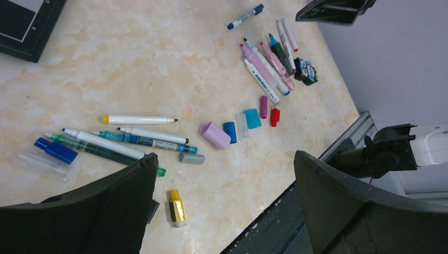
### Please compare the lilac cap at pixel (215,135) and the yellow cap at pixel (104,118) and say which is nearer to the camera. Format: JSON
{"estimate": "yellow cap"}

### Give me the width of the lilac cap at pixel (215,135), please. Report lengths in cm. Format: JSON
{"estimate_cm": 2.3}

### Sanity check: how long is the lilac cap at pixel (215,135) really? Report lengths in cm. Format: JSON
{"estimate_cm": 4.7}

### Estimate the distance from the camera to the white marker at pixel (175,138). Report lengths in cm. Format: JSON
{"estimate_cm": 28.2}

